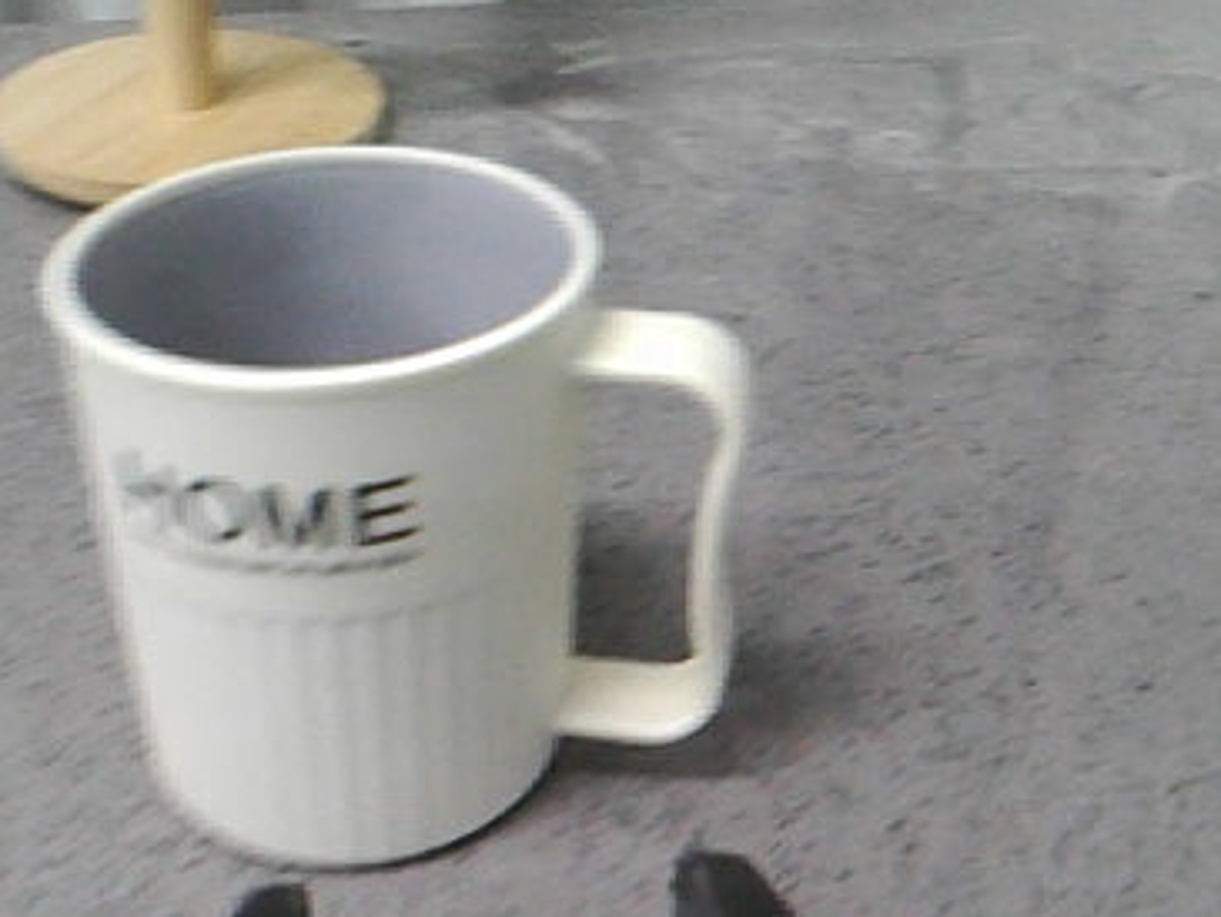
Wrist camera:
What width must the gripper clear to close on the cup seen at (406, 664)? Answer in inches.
about 4.1 inches
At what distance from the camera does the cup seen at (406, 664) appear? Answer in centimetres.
about 25.7 centimetres
